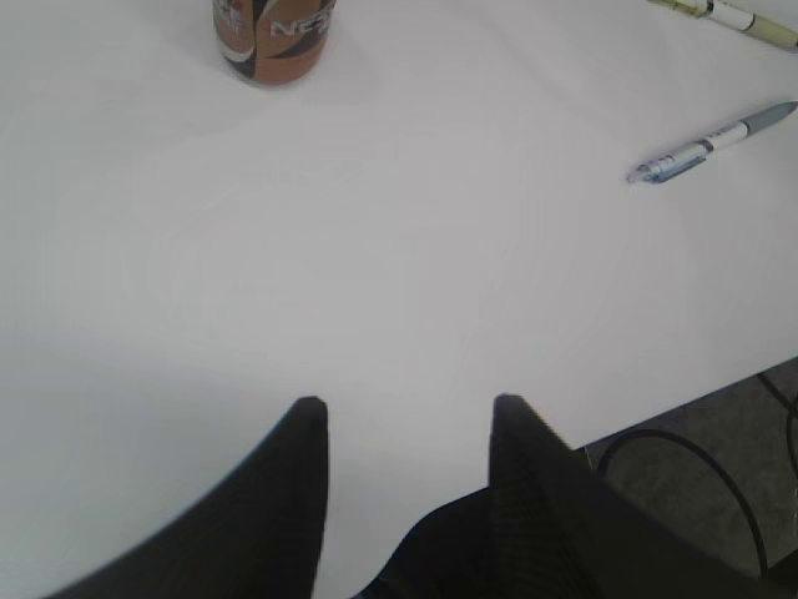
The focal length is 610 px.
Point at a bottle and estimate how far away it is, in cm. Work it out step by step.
Position in the image: (272, 40)
Edge pixels: (218, 41), (324, 41)
Size in pixels = 324 - 218 = 106 px
Real size: about 5.2 cm
Distance from the camera = focal length * real size / size in pixels = 610 * 5.2 / 106 = 29.9 cm
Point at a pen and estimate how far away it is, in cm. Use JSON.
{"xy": [661, 169], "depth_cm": 38.1}
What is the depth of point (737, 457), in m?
1.12
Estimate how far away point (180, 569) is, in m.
0.07
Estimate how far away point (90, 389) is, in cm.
29.1
